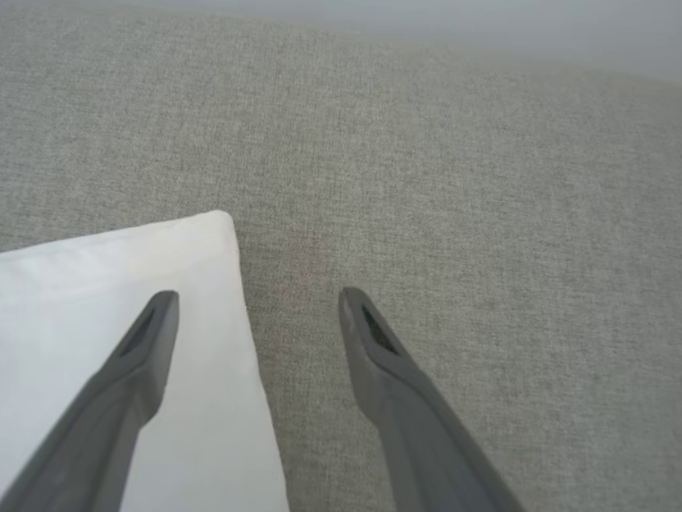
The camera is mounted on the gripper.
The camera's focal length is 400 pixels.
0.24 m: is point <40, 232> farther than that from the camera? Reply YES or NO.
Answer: NO
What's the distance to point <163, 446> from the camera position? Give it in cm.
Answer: ~11.1 cm
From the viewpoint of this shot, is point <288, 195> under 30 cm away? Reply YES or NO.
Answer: YES
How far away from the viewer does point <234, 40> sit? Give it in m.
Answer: ~0.186 m
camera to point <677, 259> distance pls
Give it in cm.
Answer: ~18.3 cm
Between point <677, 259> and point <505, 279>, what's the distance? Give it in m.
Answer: ~0.080 m
